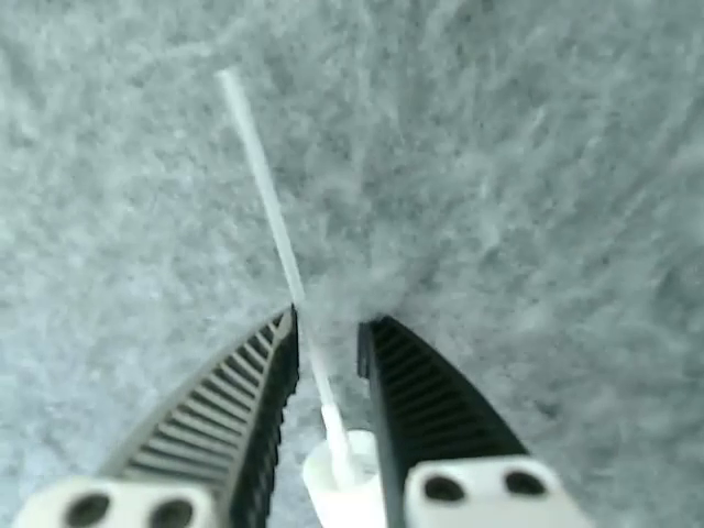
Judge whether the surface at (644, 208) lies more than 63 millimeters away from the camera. yes
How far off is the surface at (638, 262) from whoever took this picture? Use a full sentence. The distance between the lens and the surface at (638, 262) is 117 millimeters.
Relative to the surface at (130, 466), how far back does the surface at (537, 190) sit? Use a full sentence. From the viewpoint, the surface at (537, 190) is farther than the surface at (130, 466) by approximately 30 millimeters.
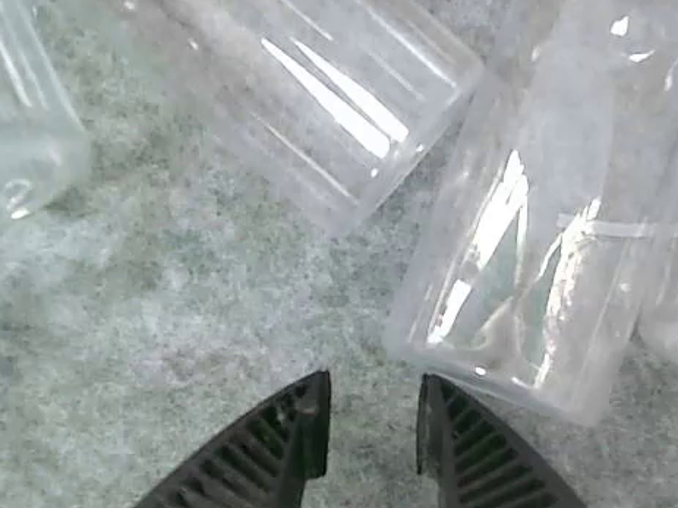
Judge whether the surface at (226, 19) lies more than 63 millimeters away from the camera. yes
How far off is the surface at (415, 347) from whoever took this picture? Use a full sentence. The distance between the lens and the surface at (415, 347) is 138 millimeters.
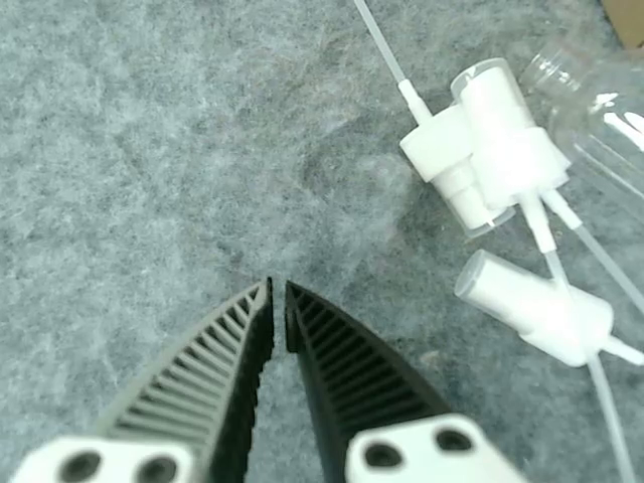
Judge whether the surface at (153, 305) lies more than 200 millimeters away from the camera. no
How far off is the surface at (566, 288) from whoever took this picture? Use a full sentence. The distance between the lens and the surface at (566, 288) is 130 millimeters.
